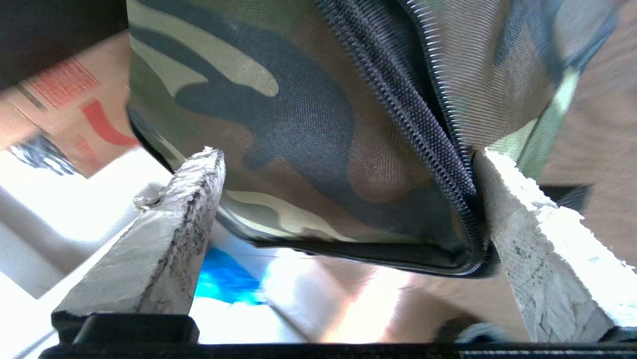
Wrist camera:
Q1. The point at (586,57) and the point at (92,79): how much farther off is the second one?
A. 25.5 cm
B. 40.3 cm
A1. A

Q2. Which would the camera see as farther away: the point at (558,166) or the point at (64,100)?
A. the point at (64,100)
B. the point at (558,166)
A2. A

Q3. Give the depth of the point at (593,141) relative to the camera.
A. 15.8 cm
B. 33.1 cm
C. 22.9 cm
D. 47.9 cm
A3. C

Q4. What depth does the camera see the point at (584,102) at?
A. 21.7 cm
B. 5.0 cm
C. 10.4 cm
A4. A

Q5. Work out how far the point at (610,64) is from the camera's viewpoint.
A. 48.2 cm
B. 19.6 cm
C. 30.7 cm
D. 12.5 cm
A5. B

